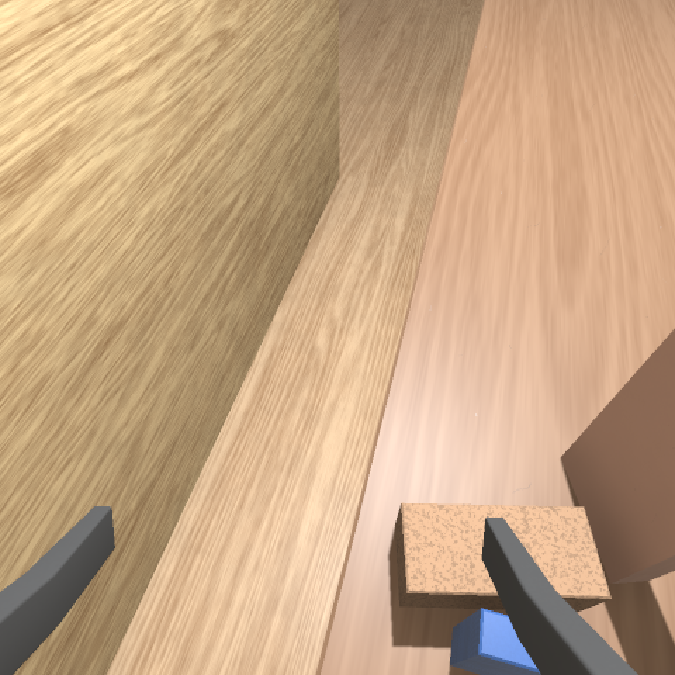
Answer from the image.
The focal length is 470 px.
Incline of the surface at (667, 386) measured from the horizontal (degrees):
90
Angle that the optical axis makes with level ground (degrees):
52
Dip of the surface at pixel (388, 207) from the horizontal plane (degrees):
0
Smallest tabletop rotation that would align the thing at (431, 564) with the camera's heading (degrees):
88
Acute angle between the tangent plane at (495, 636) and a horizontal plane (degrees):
0
